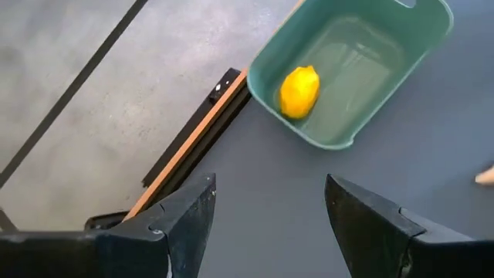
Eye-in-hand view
Question: Is it true that the part of the teal basket near (364, 39) is anywhere but the left half of the image?
Answer: Yes

Question: If the lemon slid straight toward the gripper, which way would it move across this image, left or right?
Answer: Left

Question: With respect to the lemon, does a leftward slide of the gripper in the camera image move it away from it or toward it?
Answer: Away from it

